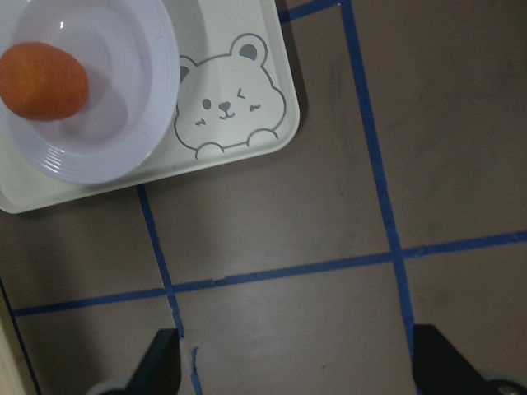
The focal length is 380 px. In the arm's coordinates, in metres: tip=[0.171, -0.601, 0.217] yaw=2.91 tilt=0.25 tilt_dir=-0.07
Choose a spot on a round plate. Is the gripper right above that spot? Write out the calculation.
Round plate: at (121, 40)
Where the gripper would land: (333, 228)
Gap right in the image ≈ -0.208 m
Gap up in the image ≈ 0.186 m
Image right, in the arm's axes = (cos(yaw), sin(yaw)) = (cos(2.91), sin(2.91)) = (-0.973, 0.230)
Image up, in the arm's axes = (-sin(yaw), cos(yaw)) = (-0.230, -0.973)
Move = gap right × image right + gap up × image up = -0.208 × (-0.973, 0.230) + 0.186 × (-0.230, -0.973) = (0.160, -0.229) m
Goal = tip + move = (0.171, -0.601) + (0.160, -0.229) = (0.331, -0.830) m
Distance to move = √(0.160² + (-0.229)²) = 0.279 m
Lined up (within 0.02 m)? 0.279 ≥ 0.02, so no
